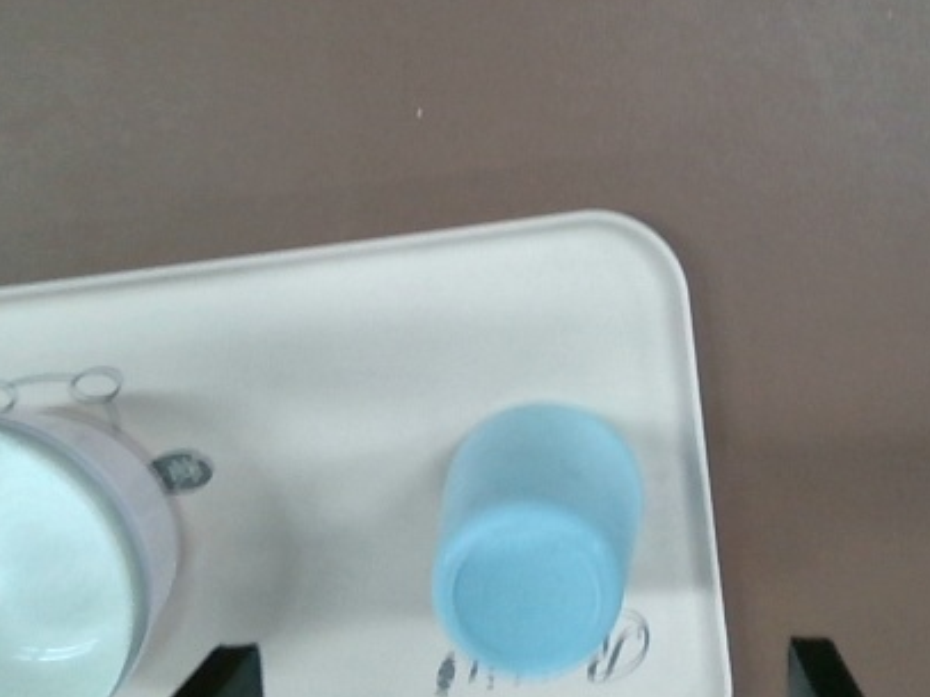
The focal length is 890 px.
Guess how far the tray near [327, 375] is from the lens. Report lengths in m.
0.330 metres
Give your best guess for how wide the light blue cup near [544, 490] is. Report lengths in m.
0.058 metres
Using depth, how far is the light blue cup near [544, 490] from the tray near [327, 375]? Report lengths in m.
0.111 metres
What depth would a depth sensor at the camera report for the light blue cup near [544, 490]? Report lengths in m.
0.265 metres
